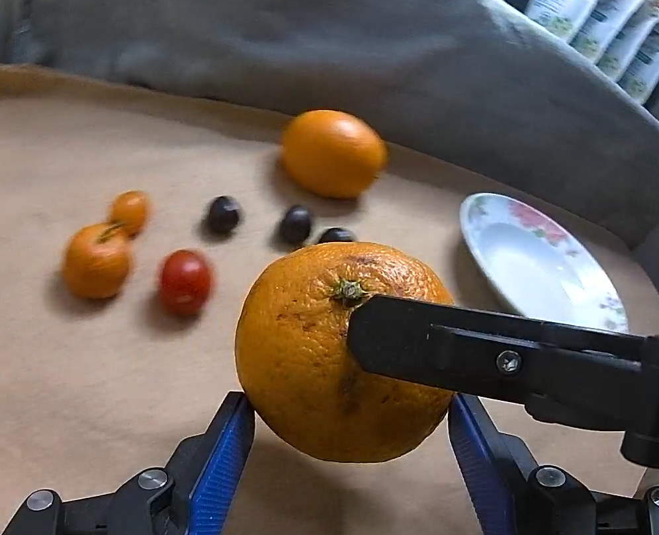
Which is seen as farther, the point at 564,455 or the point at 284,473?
the point at 564,455

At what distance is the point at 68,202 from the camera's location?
217 millimetres

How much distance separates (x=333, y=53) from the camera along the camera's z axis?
0.299 metres

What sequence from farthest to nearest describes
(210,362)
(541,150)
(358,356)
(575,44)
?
(575,44)
(541,150)
(210,362)
(358,356)

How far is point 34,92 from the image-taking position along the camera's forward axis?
0.862ft

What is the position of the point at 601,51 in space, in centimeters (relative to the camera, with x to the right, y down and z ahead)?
(40.4, -33.9, 45.1)

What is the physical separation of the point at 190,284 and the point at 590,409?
17.3 cm

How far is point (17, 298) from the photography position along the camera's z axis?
16.2cm

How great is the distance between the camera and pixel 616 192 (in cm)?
43.2

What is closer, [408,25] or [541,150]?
[408,25]

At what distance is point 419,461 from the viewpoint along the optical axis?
177mm

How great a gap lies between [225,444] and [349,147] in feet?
0.749

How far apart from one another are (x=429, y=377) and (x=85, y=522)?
8.3cm

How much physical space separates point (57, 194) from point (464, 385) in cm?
25.7

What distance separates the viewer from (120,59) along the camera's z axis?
0.956 feet

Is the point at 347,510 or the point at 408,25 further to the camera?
the point at 408,25

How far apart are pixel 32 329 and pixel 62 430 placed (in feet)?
0.179

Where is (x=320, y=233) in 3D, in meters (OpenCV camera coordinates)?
(-0.006, -0.023, 0.276)

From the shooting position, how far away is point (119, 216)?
21.0 cm

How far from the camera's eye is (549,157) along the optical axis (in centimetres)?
39.5

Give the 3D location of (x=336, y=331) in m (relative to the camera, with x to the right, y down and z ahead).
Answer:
(0.002, 0.017, 0.106)

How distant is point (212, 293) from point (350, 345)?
0.435 ft

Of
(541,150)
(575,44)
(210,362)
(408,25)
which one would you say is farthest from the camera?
(575,44)
